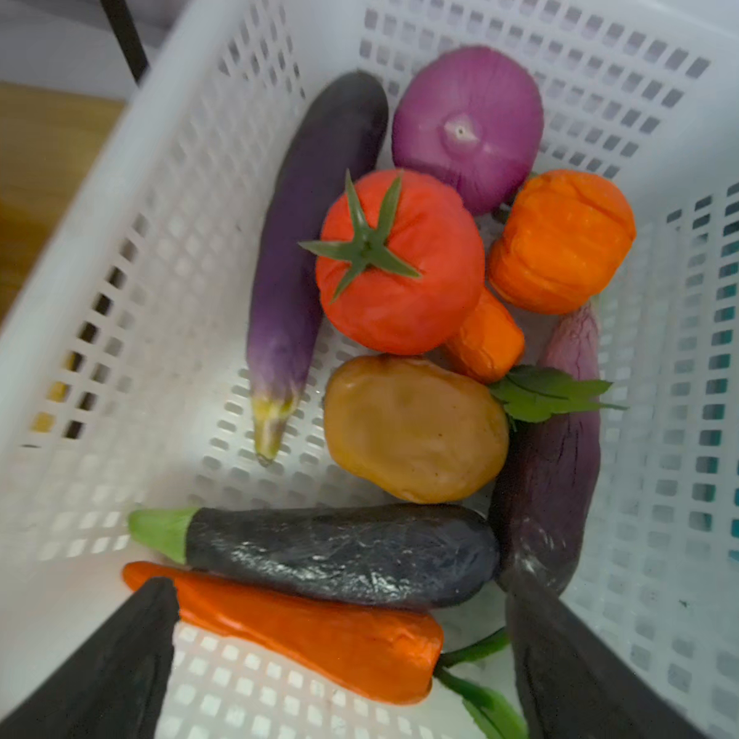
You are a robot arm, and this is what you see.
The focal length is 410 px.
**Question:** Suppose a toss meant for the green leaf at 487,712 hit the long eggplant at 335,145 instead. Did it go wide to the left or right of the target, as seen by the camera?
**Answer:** left

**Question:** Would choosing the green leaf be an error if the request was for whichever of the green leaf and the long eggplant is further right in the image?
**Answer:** no

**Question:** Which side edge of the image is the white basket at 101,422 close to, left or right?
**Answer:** left

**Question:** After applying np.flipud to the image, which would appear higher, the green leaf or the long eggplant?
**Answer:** the green leaf

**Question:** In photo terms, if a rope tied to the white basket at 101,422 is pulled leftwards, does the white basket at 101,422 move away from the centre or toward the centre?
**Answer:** away from the centre

